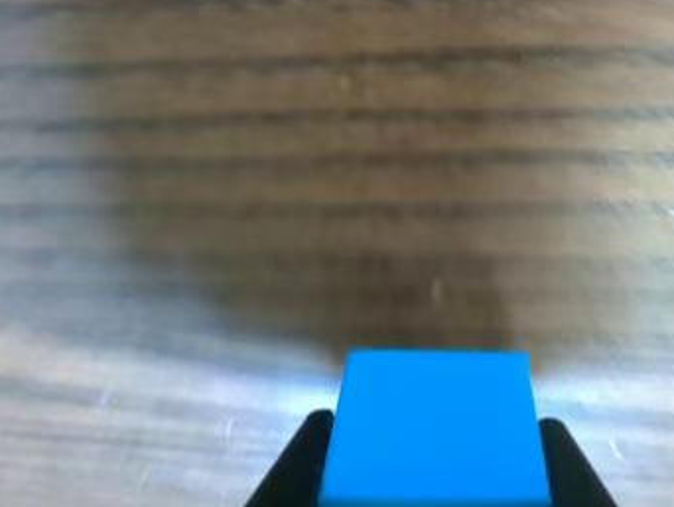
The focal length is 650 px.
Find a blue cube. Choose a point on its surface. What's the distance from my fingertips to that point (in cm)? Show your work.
Where the fingertips would meet: at (434, 451), depth: about 9.9 cm
Blue cube: at (432, 504), depth: about 7.0 cm
Ahead = object depth - fingertip depth = 7.0 - 9.9 = -2.9 cm
Right of the fingertips: about 0.0 cm
Down from the fingertips: about -0.3 cm
Distance = sqrt(ahead^2 + right^2 + down^2) = sqrt((-2.9)^2 + 0.0^2 + (-0.3)^2) = 2.9 cm
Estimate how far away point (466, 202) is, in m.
0.10
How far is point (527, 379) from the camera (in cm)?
8.6
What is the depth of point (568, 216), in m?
0.10
